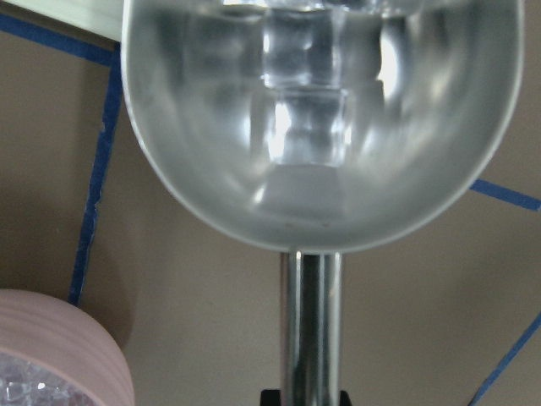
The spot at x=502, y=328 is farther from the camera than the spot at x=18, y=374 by 9.8 centimetres.
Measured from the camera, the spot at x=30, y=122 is 25.5 centimetres away.
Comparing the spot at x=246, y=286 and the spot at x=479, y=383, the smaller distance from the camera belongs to the spot at x=246, y=286.
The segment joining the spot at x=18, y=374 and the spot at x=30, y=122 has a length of 16.7 centimetres.
